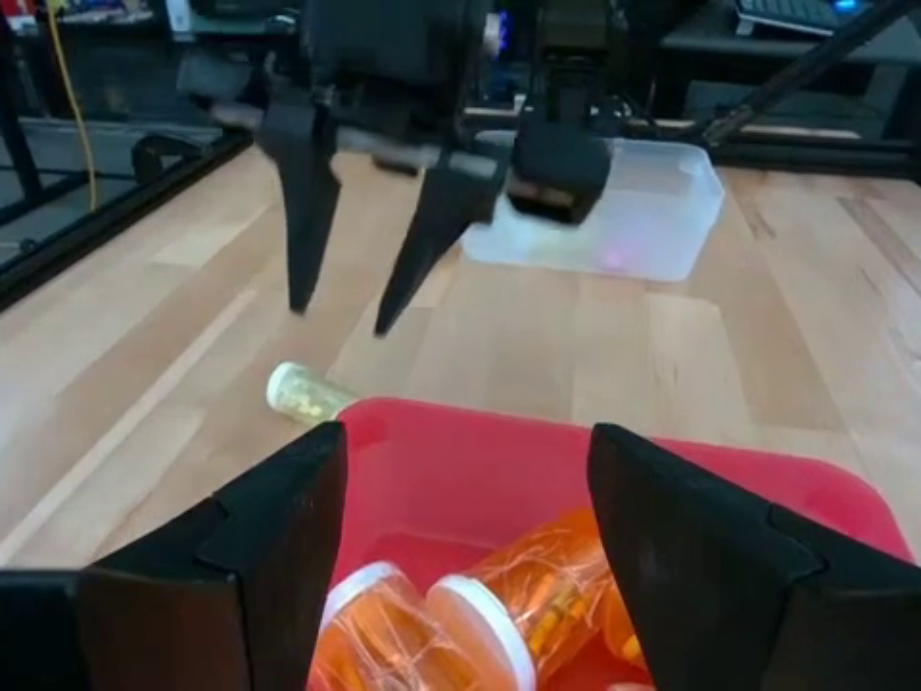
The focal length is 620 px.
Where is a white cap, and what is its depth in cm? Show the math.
Position in the image: (469, 611)
Opposite edges: (466, 652), (510, 614)
Size in pixels = sqrt((510 - 466)**2 + (652 - 614)**2) = 58 px
Physical size ~ 1.7 cm
Depth = focal length * physical size / size in pixels = 620 * 1.7 / 58 = 18.2 cm
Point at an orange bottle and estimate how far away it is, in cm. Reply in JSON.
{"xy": [388, 651], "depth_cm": 18.0}
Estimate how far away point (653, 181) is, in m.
0.516
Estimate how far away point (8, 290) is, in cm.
42.3
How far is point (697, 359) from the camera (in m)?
0.374
